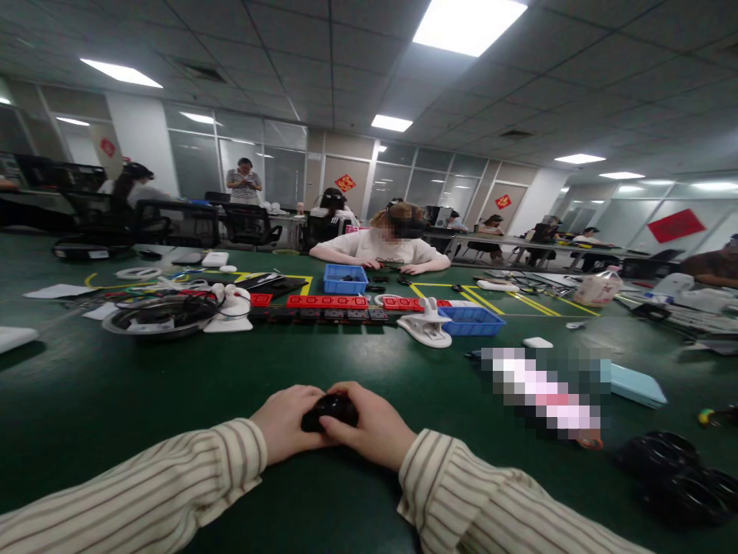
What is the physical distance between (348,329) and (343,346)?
0.206 ft

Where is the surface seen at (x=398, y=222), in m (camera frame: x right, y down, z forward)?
(0.123, -0.301, 1.012)

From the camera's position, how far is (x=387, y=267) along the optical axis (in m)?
1.067

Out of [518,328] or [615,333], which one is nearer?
[518,328]

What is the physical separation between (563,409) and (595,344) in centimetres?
39.2

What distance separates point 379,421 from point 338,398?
59 mm

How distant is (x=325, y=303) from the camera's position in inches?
22.96

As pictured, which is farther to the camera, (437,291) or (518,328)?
(437,291)

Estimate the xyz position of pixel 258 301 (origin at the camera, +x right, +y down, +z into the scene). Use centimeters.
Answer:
(-25.7, 7.5, 55.8)

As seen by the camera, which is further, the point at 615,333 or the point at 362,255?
the point at 362,255

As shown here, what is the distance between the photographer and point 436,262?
1.135m

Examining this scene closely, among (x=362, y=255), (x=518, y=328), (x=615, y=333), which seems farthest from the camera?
(x=362, y=255)

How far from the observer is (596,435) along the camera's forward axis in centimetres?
32.4

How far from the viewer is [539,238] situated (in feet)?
12.890

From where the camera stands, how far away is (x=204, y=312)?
43.9 cm

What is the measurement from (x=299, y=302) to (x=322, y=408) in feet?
1.109

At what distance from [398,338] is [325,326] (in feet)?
0.544

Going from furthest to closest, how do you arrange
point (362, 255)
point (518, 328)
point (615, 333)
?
1. point (362, 255)
2. point (615, 333)
3. point (518, 328)

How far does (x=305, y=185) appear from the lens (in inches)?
205.96

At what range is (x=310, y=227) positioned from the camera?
255.6 cm

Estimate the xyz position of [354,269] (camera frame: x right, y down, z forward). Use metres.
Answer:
(-0.052, -0.034, 0.874)

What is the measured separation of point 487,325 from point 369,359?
308mm

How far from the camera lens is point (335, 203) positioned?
2341 millimetres
